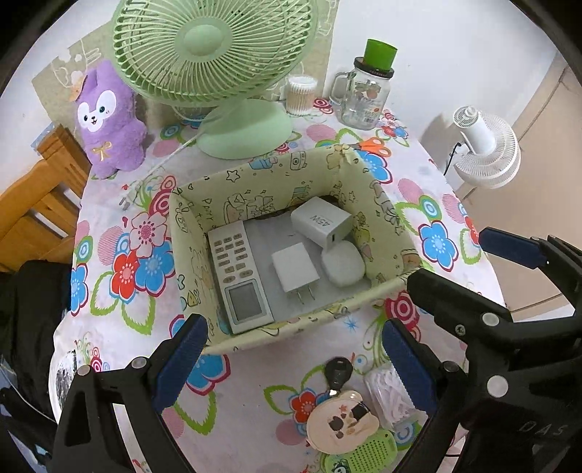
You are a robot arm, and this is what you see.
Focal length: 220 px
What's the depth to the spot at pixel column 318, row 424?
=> The camera is 18.9 cm from the spot at pixel column 318, row 424.
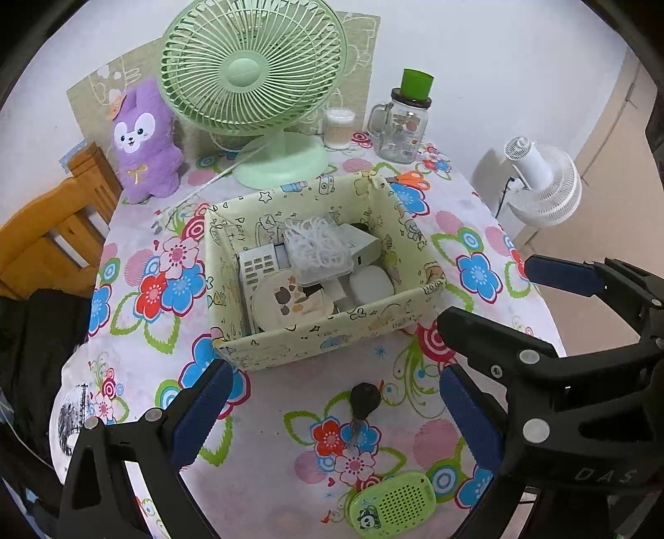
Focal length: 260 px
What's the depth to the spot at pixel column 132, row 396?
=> The camera is 21.8 cm from the spot at pixel column 132, row 396.
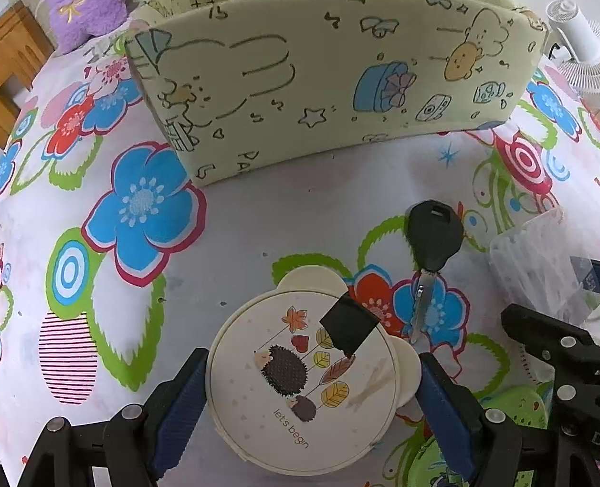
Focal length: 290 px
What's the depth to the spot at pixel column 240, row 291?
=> The camera is 13.5 cm from the spot at pixel column 240, row 291.
